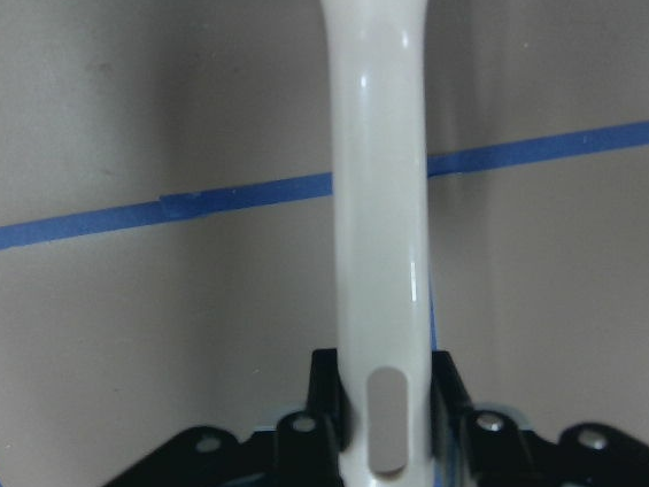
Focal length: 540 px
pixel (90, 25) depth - 20 centimetres.
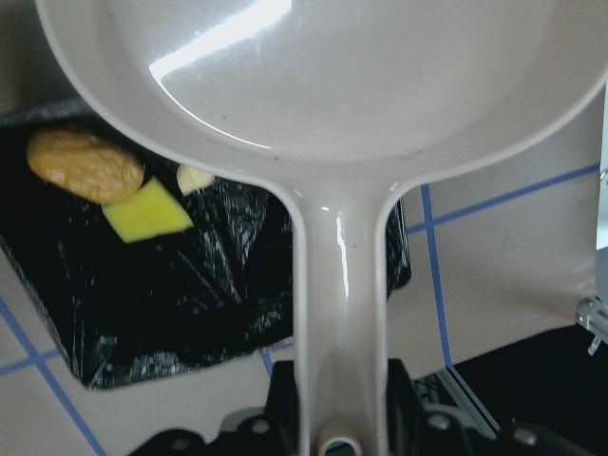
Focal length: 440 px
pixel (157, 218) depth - 41 centimetres.
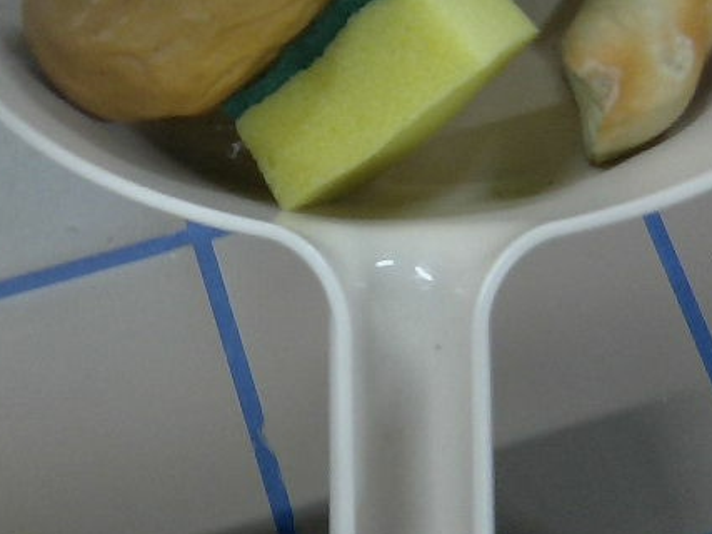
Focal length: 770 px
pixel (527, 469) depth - 38 centimetres.
